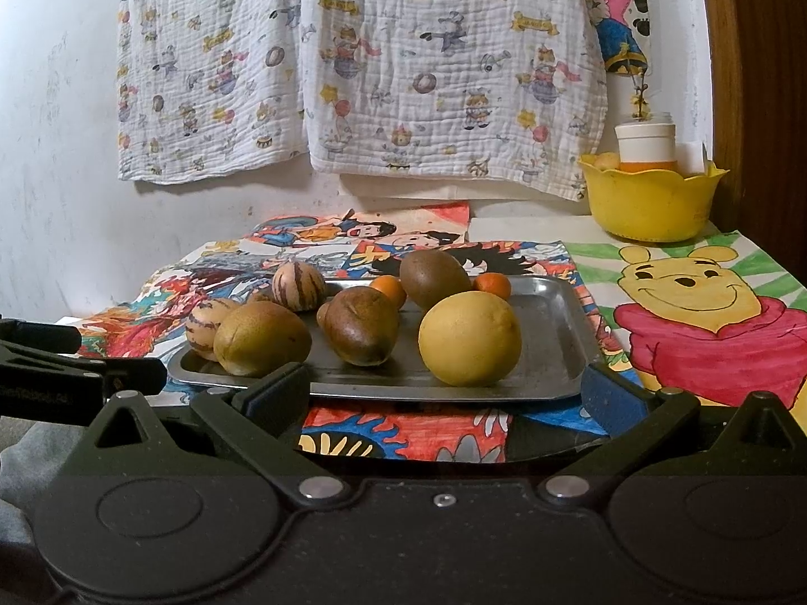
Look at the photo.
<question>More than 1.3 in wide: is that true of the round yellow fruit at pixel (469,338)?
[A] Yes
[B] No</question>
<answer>A</answer>
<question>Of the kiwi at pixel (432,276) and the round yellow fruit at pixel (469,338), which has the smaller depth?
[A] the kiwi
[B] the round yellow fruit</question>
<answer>B</answer>
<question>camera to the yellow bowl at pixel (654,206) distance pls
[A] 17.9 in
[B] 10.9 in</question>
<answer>A</answer>
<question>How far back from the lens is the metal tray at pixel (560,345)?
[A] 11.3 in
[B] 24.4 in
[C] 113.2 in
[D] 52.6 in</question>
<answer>A</answer>
